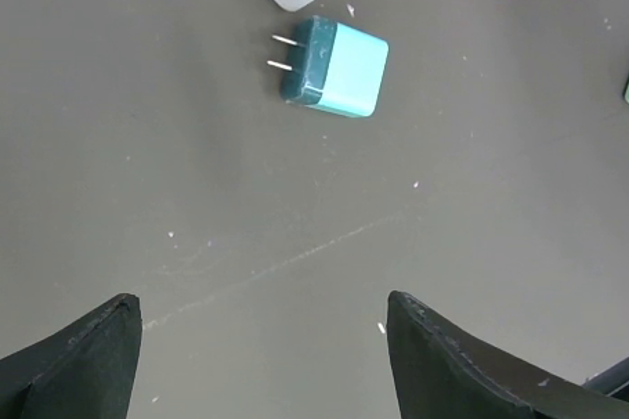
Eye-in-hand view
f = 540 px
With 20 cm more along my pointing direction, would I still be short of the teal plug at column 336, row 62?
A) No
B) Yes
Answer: A
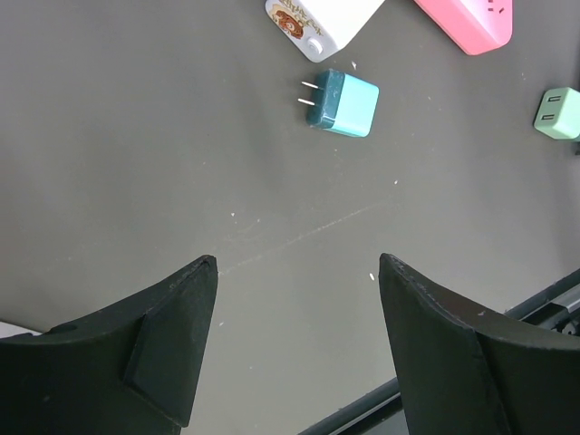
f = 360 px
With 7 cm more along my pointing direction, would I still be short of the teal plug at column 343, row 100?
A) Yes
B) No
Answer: A
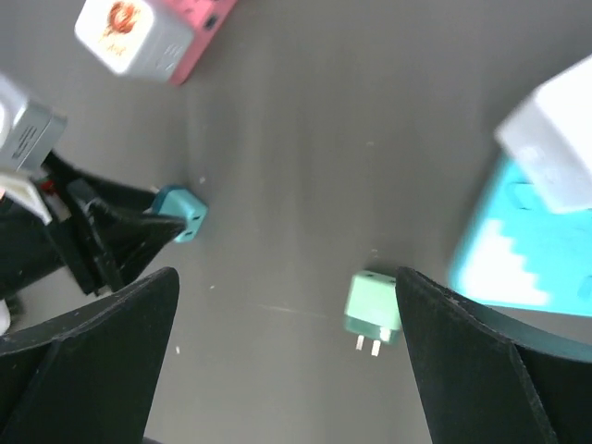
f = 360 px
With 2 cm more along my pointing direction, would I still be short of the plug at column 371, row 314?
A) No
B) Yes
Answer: B
